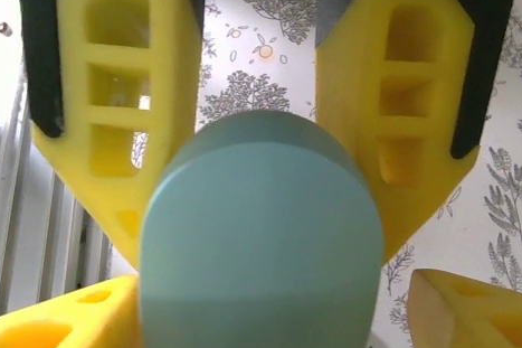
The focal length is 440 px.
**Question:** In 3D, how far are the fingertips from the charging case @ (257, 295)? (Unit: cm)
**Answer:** 2.8

